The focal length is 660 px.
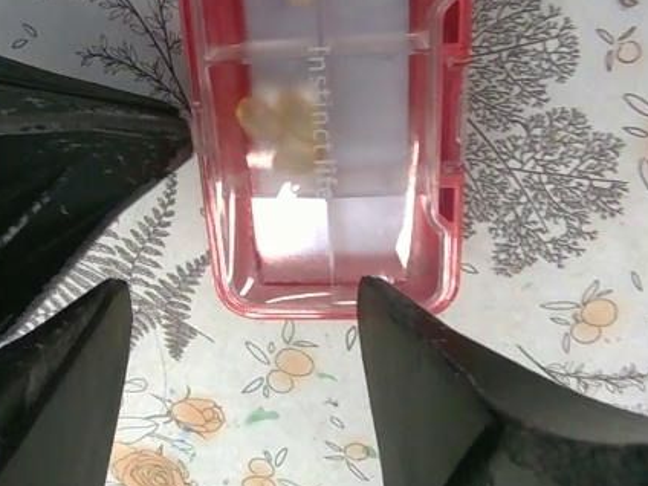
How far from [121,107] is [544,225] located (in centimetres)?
12.2

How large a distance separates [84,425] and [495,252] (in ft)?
0.437

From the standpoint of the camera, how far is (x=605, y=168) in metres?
0.187

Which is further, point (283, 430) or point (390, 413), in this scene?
point (283, 430)

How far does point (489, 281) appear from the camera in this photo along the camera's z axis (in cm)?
20.6

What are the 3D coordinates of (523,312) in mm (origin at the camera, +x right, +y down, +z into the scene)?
(59, 21, 210)

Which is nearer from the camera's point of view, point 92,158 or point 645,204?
point 92,158

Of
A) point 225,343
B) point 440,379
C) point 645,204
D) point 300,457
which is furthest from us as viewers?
point 300,457

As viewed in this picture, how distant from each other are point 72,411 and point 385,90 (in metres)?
0.114

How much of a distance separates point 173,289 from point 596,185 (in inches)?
5.13

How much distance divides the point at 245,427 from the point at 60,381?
0.156 metres

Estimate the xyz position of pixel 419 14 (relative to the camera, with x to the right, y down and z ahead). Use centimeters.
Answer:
(2.3, -5.6, 16.3)

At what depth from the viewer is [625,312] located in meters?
0.208

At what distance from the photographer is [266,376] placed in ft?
0.749

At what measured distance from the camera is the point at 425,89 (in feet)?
0.558

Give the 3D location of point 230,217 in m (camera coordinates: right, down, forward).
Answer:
(-0.027, -0.007, 0.187)

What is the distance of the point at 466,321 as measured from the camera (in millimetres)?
213

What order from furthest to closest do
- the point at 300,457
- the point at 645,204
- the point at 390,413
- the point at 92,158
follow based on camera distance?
1. the point at 300,457
2. the point at 645,204
3. the point at 92,158
4. the point at 390,413

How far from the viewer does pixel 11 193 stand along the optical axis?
13.9 cm

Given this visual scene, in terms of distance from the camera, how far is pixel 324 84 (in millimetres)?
175

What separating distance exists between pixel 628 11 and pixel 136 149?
0.413 feet

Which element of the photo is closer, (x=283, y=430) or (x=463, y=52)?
(x=463, y=52)

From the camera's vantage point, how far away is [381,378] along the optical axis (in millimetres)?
126
